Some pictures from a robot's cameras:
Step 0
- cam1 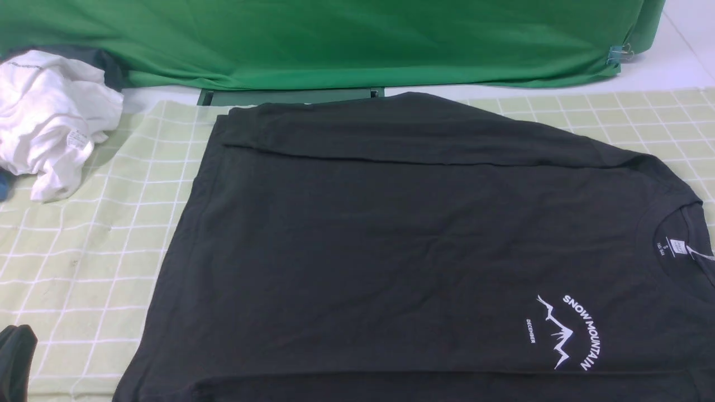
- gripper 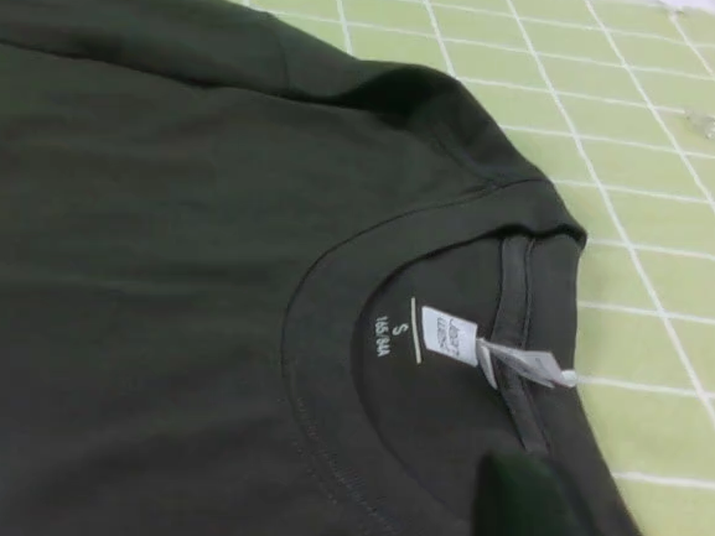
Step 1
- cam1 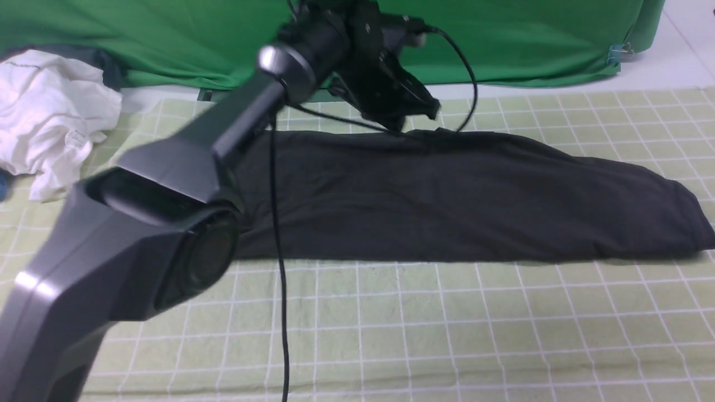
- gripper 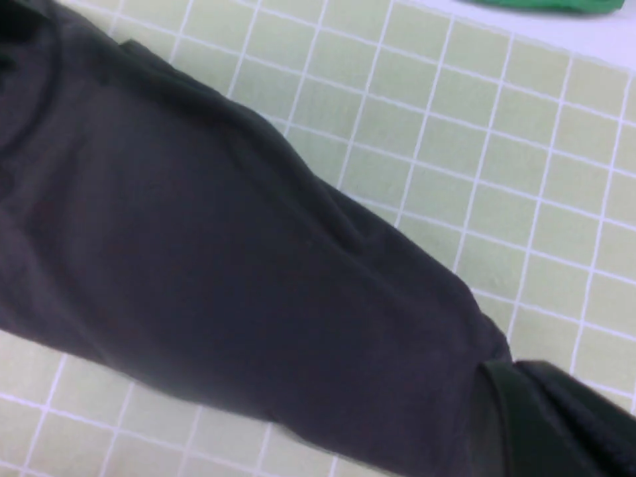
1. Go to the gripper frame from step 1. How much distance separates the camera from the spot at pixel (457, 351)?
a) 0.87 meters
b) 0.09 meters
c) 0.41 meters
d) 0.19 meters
c) 0.41 meters
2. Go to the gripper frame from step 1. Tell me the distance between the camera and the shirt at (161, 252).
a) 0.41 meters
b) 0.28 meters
a) 0.41 meters
